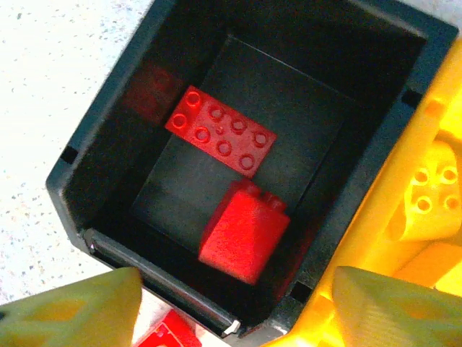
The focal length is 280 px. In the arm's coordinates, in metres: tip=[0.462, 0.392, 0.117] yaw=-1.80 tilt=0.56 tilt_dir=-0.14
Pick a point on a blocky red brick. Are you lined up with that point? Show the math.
Blocky red brick: at (245, 233)
Spot straight below the gripper: (242, 251)
Error right in the image ~ 0.002 m
Error up in the image ~ 0.011 m
Image right, in the arm's axes = (cos(yaw), sin(yaw)) = (cos(-1.80), sin(-1.80)) = (-0.227, -0.974)
Image up, in the arm's axes = (-sin(yaw), cos(yaw)) = (0.974, -0.227)
Move = error right * image right + error up * image up = 0.002 * (-0.227, -0.974) + 0.011 * (0.974, -0.227) = (0.010, -0.004) m
Target = tip + move = (0.462, 0.392) + (0.010, -0.004) = (0.472, 0.388) m
Distance to move = sqrt(0.010**2 + (-0.004)**2) = 0.011 m
Lined up (within 0.02 m)? 0.011 < 0.02, so yes
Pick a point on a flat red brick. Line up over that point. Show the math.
Flat red brick: at (220, 141)
Spot straight below the gripper: (242, 251)
Error right in the image ~ -0.013 m
Error up in the image ~ 0.064 m
Image right, in the arm's axes = (cos(yaw), sin(yaw)) = (cos(-1.80), sin(-1.80)) = (-0.227, -0.974)
Image up, in the arm's axes = (-sin(yaw), cos(yaw)) = (0.974, -0.227)
Move = error right * image right + error up * image up = -0.013 * (-0.227, -0.974) + 0.064 * (0.974, -0.227) = (0.065, -0.002) m
Target = tip + move = (0.462, 0.392) + (0.065, -0.002) = (0.527, 0.390) m
Distance to move = sqrt(0.065**2 + (-0.002)**2) = 0.065 m
Lined up to begin with (within 0.02 m)? 0.065 >= 0.02, so no
